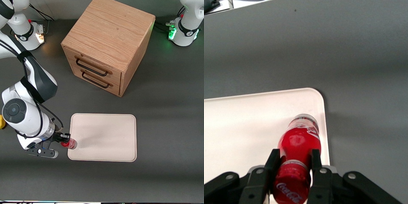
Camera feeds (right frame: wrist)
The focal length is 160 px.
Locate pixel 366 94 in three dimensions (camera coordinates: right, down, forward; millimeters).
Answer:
(126, -17, 346)

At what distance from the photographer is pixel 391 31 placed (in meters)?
0.333

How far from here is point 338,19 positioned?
0.343 meters

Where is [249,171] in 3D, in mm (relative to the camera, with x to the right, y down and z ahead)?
(-39, 48, 112)

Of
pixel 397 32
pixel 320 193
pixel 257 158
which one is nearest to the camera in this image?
pixel 320 193

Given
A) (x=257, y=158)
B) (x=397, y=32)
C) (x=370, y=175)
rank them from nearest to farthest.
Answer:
(x=397, y=32)
(x=370, y=175)
(x=257, y=158)

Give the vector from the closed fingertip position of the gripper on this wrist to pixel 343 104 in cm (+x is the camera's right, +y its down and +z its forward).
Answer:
(9.2, -4.9, 19.8)

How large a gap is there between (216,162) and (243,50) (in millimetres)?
278

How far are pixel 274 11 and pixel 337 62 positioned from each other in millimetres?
178

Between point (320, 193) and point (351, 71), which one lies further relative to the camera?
point (351, 71)

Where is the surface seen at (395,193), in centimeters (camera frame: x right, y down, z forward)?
(19.4, 19.9, 35.2)

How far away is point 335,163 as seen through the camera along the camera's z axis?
14.30 inches

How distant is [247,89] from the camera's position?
1.232 ft

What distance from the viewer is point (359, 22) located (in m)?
0.338

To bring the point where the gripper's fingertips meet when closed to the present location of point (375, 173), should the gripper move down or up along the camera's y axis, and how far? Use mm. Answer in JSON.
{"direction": "down", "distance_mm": 101}

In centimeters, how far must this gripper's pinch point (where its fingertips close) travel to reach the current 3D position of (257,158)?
26.4

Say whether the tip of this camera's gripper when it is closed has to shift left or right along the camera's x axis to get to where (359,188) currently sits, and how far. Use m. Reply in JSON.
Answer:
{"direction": "right", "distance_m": 0.042}

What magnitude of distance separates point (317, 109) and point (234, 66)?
0.217 m

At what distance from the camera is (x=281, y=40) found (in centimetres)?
36.0

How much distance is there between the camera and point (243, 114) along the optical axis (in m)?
0.380

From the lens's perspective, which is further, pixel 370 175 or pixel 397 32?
pixel 370 175

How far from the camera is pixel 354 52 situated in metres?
0.343

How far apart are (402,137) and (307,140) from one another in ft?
0.899

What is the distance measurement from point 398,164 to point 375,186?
31.2 cm

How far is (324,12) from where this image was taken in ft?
1.133

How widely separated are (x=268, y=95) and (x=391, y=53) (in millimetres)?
275

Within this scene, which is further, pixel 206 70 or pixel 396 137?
pixel 206 70
